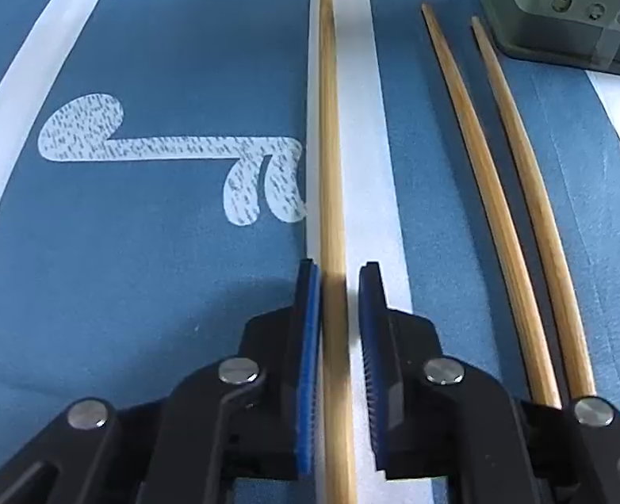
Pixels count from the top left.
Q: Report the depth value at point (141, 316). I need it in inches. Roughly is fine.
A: Around 5 inches
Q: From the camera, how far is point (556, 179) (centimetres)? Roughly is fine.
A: Around 16 centimetres
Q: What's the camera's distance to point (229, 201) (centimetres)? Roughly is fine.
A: Around 15 centimetres
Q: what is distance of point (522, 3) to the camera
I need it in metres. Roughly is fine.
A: Around 0.17 metres
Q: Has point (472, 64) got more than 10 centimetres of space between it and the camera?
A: Yes
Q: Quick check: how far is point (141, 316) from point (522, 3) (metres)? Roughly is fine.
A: Around 0.19 metres
